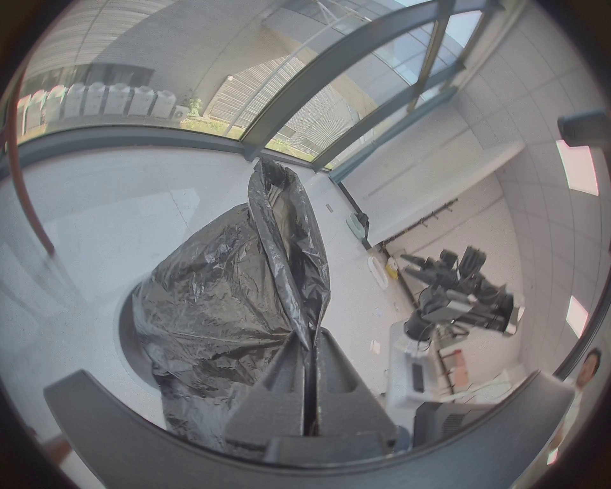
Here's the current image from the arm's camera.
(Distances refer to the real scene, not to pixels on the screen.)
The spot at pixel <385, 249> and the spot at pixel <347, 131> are 7.7 feet apart.
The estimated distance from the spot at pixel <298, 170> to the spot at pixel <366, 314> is 5.5 feet.
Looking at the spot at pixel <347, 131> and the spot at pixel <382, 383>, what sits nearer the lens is the spot at pixel <382, 383>.
